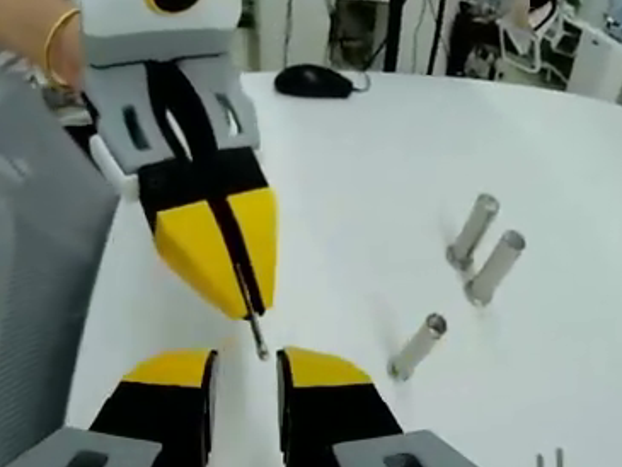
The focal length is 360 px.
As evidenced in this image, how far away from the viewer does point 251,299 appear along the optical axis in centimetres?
13.4

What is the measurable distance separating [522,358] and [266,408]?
0.625 feet

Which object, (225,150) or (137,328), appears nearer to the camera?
(225,150)

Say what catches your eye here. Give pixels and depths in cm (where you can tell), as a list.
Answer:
- computer mouse [316, 80]: 46.6 cm
- thin cotter pin [256, 334]

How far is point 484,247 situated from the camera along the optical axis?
30.7 cm

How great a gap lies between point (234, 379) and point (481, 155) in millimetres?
378

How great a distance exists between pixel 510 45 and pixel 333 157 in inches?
86.57

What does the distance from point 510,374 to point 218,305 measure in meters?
0.221

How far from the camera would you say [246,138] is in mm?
154

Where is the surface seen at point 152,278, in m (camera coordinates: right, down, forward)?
(-0.117, 0.036, 0.253)

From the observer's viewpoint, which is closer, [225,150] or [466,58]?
[225,150]

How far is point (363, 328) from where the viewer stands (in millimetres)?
246

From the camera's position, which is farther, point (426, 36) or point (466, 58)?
point (466, 58)

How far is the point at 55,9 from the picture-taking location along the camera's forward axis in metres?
0.165

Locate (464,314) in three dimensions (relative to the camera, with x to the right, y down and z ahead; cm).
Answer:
(12.0, 6.4, 25.8)

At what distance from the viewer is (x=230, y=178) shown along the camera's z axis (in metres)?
0.142

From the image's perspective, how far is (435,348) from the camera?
238 millimetres

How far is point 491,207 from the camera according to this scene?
247 mm
